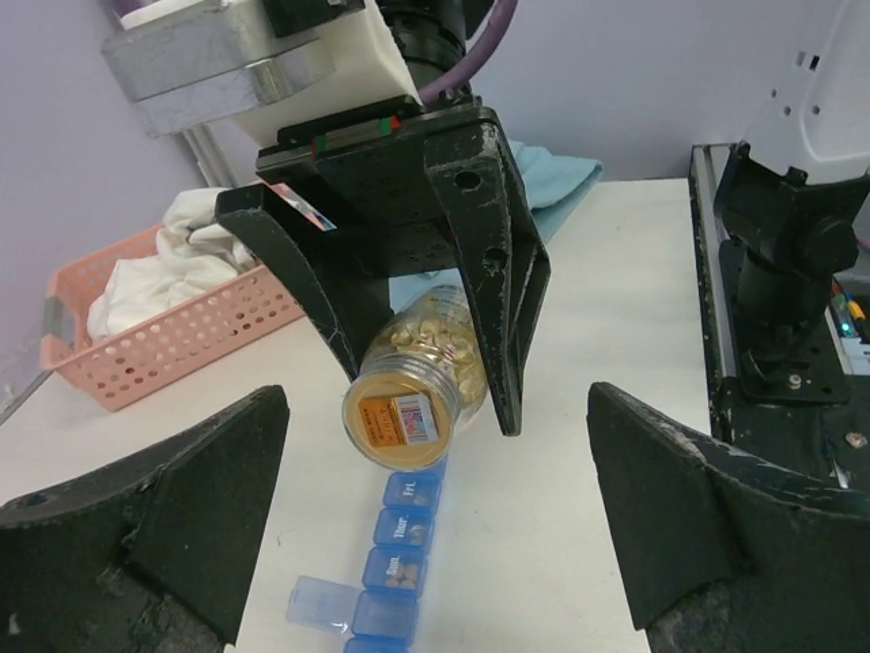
Report fingertip-to-lid at (321, 604) range. I need it in centimeters. Answer in JSON. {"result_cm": 24.9}
